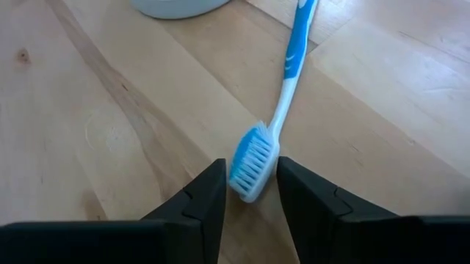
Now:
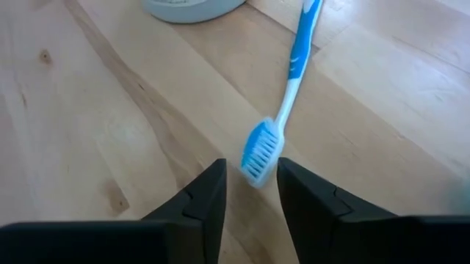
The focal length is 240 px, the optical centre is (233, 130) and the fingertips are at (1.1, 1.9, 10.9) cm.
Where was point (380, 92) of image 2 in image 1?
[386, 92]
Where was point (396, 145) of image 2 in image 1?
[405, 151]
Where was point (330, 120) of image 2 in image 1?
[330, 123]
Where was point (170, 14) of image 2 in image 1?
[159, 9]
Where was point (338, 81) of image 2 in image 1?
[338, 80]
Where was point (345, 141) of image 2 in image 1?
[348, 146]
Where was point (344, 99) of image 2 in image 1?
[346, 99]
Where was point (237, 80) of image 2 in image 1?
[228, 79]
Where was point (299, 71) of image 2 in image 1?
[296, 70]
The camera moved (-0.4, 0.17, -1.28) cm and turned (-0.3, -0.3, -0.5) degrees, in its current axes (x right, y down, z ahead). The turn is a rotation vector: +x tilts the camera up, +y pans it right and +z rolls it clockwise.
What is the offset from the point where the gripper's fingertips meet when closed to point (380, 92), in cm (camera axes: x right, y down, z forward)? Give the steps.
Match in image 1: (386, 92)
Lens distortion: small
With the camera's turn undone = (386, 92) rotated by (0.3, 0.3, 0.5) degrees = (388, 92)
Shift in x = 388 − 380 = 8 px, too small to triangulate
Depth by eye ≈ 13.1 cm
Right of the camera = (x − centre x) × depth ÷ focal length = (380 − 233) × 13.1 ÷ 240 = 8.0 cm
Down from the camera = (y − centre y) × depth ÷ focal length = (92 − 130) × 13.1 ÷ 240 = -2.1 cm
Offset = (right, down, depth) − fingertips = (8.0, -2.1, 13.1) − (1.1, 1.9, 10.9) = (6.9, -4.0, 2.2) cm
Is that point where the fingertips would close? no
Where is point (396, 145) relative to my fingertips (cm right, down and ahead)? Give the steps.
Match in image 1: (405, 151)
Lens distortion: small
With the camera's turn undone = (405, 151) rotated by (0.3, 0.3, 0.5) degrees = (407, 151)
Shift in x = 407 − 396 = 11 px
Pixels from centre = 407 − 233 = 174 px
Depth = (focal length × move right − pixels from centre × move ahead) ÷ shift = (240 × (-0.4) − 174 × (-1.28)) ÷ 11 = (-96 − (-222.72)) ÷ 11 = 126.72 ÷ 11 = 11.5 cm
Right of the camera = (x − centre x) × depth ÷ focal length = (396 − 233) × 11.5 ÷ 240 = 7.8 cm
Down from the camera = (y − centre y) × depth ÷ focal length = (145 − 130) × 11.5 ÷ 240 = 0.7 cm
Offset = (right, down, depth) − fingertips = (7.8, 0.7, 11.5) − (1.1, 1.9, 10.9) = (6.7, -1.2, 0.6) cm
Is that point where the fingertips would close? no
